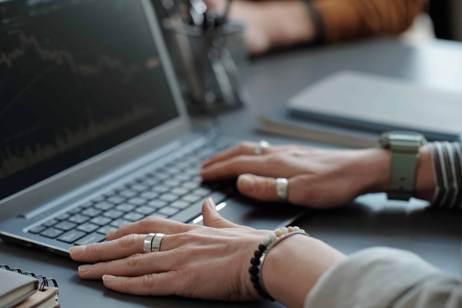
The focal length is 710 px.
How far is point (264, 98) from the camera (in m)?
1.054
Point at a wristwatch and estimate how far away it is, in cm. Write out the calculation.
Pixel: (403, 162)
Edge pixels: (402, 199), (403, 131)
Size in the image = √((403 - 402)² + (199 - 131)²) = 68 px
True size ≈ 7.3 cm
Depth = focal length × true size / size in the image = 710 × 7.3 / 68 = 76.2 cm
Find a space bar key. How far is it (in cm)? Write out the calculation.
Pixel: (198, 207)
Edge pixels: (172, 219), (224, 194)
Size in the image = √((224 - 172)² + (219 - 194)²) = 58 px
True size ≈ 5.8 cm
Depth = focal length × true size / size in the image = 710 × 5.8 / 58 = 71.0 cm
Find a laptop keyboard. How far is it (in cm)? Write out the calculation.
Pixel: (139, 199)
Edge pixels: (31, 232), (228, 146)
Size in the image = √((228 - 31)² + (232 - 146)²) = 215 px
True size ≈ 22.3 cm
Depth = focal length × true size / size in the image = 710 × 22.3 / 215 = 73.6 cm
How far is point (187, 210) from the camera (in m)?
0.713
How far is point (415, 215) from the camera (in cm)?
72.2
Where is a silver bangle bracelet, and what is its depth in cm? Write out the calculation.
Pixel: (269, 249)
Edge pixels: (258, 280), (292, 231)
Size in the image = √((292 - 258)² + (280 - 231)²) = 60 px
True size ≈ 5.1 cm
Depth = focal length × true size / size in the image = 710 × 5.1 / 60 = 60.3 cm
